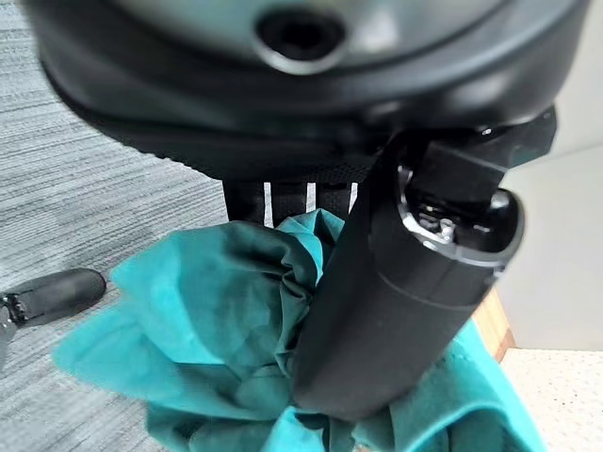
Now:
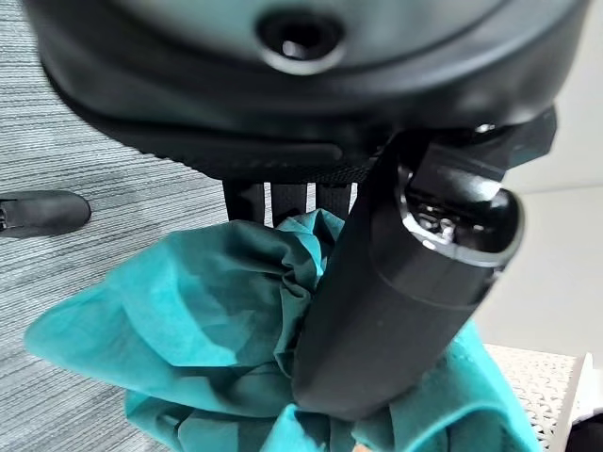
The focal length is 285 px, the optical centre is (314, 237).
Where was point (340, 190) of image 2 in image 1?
on the gripper
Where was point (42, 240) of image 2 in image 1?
[64, 321]
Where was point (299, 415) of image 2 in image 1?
moved
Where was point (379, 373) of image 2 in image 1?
on the gripper
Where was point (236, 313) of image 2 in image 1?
moved
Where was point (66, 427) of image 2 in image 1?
out of view
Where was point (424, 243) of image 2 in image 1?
on the gripper
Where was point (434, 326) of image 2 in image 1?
on the gripper
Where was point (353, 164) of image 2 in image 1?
on the gripper
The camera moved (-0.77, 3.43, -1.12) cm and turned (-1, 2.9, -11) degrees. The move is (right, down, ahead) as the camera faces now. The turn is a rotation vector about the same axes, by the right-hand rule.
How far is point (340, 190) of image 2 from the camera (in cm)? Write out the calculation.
In image 1: it moves with the camera, so can't triangulate
Depth ≈ 11.5 cm
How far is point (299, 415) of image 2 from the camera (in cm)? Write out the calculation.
In image 1: it moved, so can't triangulate
Depth ≈ 8.8 cm
